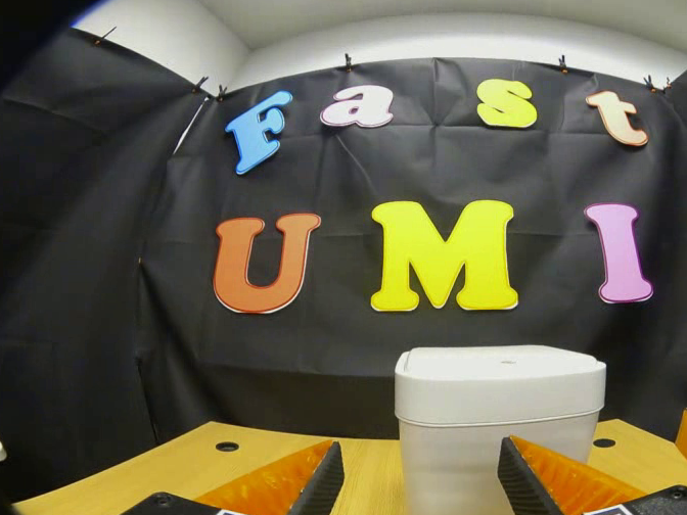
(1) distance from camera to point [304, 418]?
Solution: roughly 25.1 inches
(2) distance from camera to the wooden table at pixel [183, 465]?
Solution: roughly 17.0 inches
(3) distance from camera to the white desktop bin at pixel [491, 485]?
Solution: roughly 7.0 inches
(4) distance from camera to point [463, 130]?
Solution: roughly 31.2 inches
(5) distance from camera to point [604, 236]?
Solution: roughly 23.4 inches
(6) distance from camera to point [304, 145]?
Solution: roughly 35.6 inches
